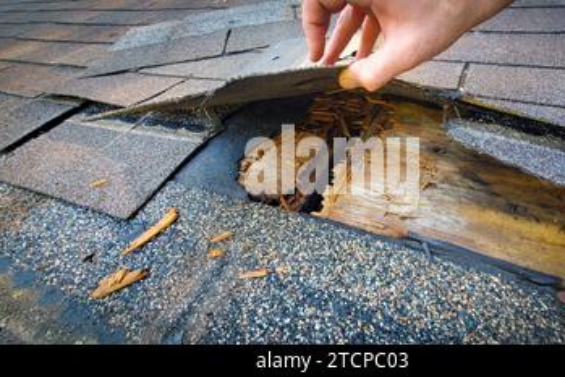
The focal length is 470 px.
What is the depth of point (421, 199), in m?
0.346
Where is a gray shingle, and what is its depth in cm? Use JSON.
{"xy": [96, 162], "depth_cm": 44.2}
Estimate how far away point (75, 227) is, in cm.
38.1
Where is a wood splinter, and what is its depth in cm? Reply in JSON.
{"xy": [118, 282], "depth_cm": 33.1}
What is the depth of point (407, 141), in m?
0.395
